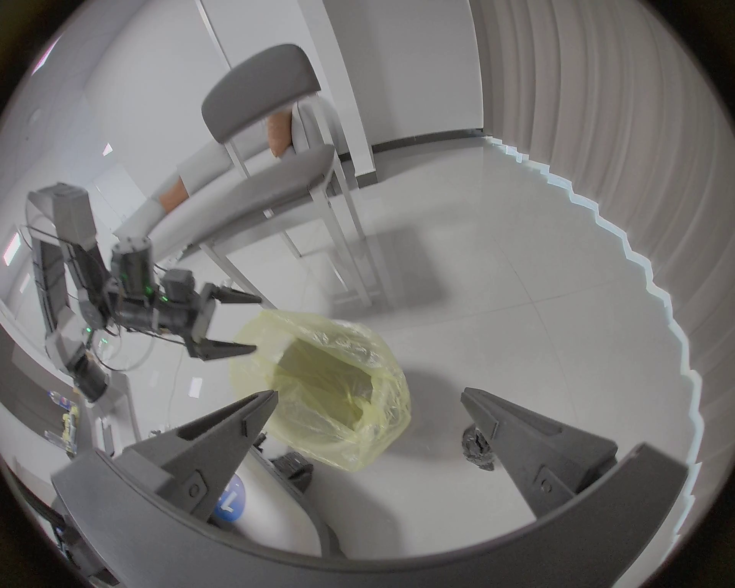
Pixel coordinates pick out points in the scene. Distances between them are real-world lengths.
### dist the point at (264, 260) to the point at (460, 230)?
101.3 centimetres.

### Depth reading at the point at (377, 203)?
105.6 centimetres.

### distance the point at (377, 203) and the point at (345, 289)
60.2 centimetres.

